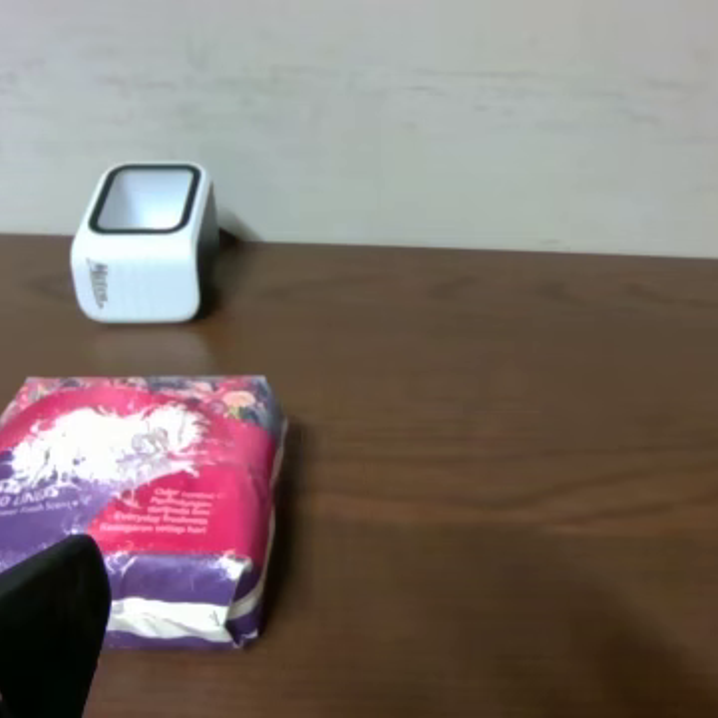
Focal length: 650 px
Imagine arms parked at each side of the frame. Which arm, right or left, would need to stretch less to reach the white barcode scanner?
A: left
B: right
A: left

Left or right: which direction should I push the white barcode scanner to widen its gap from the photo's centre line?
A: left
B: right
A: left

